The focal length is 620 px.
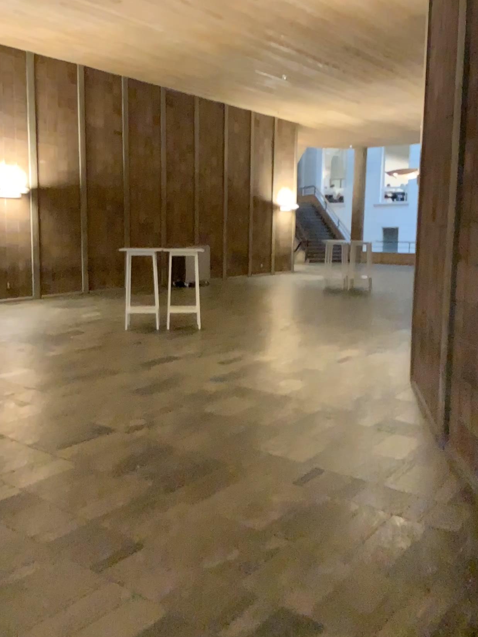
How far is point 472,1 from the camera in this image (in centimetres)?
354

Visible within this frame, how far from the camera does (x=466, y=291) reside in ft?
12.9

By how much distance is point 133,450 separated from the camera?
166 inches

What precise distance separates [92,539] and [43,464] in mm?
1046

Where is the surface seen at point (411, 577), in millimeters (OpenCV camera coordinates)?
(763, 1145, 2784)

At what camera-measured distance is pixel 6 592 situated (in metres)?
2.64

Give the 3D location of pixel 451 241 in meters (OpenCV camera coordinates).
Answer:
(1.37, -0.50, 4.00)

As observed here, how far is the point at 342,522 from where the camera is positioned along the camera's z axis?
3281 mm

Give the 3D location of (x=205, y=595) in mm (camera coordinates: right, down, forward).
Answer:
(-138, 1154, 2628)

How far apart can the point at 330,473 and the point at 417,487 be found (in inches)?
20.7

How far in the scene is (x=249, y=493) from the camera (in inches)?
142

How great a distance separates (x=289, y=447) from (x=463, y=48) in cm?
276

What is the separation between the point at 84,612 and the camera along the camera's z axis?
2508 mm

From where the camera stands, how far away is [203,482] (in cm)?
375

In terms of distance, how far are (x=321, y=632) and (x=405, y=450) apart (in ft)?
6.92

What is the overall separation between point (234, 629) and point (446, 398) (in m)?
2.50

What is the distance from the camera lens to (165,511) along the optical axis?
3.37 meters
